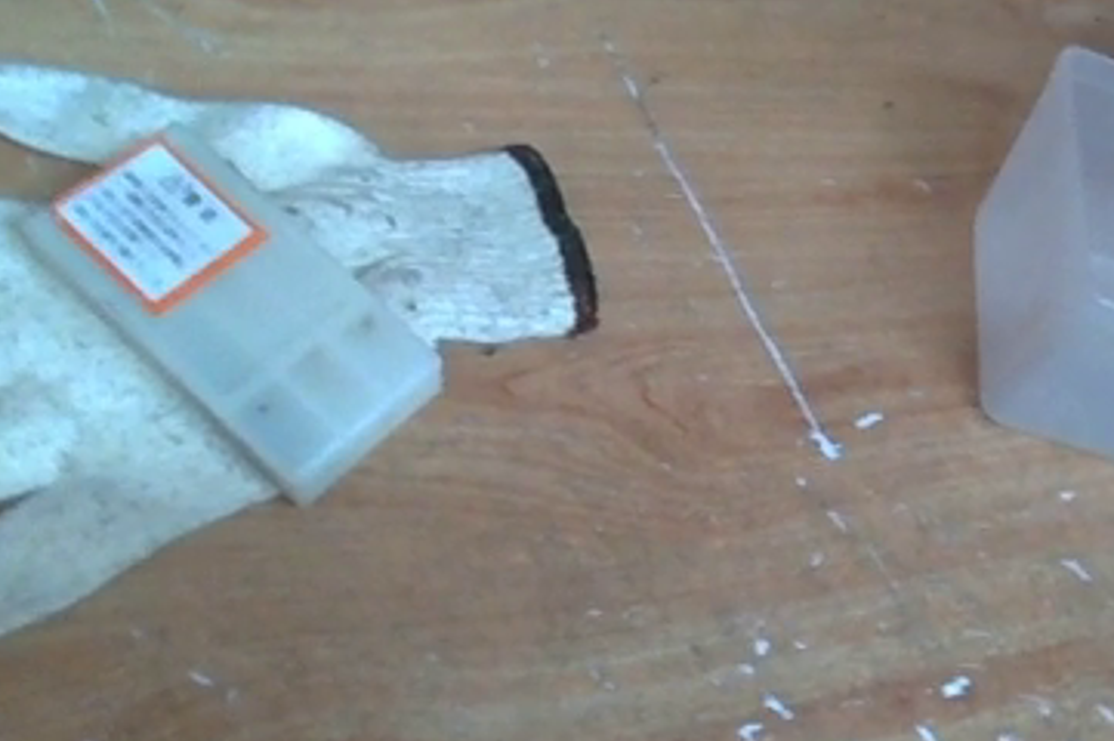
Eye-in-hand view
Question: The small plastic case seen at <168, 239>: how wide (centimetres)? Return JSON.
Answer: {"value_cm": 4.9}

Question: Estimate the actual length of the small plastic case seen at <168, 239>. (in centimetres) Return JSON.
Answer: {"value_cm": 9.7}

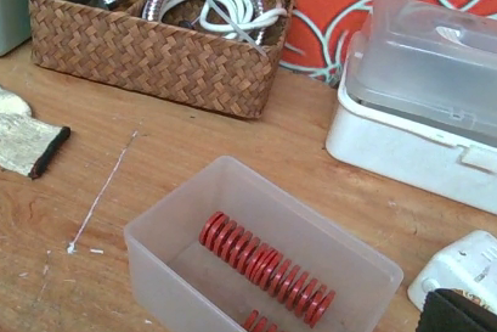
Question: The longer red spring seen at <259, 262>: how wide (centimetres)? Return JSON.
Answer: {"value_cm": 2.7}

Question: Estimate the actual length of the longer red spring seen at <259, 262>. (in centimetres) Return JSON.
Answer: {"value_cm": 10.2}

